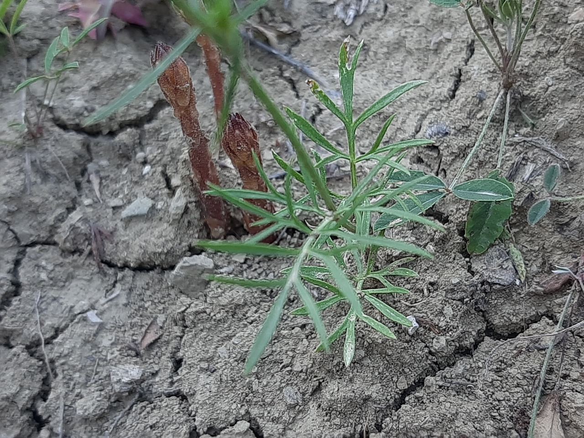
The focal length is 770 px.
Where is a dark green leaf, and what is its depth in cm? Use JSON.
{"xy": [143, 79], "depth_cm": 28.7}
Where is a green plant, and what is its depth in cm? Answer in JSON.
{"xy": [51, 77], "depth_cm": 44.9}
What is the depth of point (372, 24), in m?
0.525
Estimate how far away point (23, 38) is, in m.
0.510
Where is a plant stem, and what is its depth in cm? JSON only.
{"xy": [290, 135], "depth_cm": 30.7}
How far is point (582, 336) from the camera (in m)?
0.398
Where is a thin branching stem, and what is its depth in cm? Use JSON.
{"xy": [477, 140], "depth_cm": 44.2}
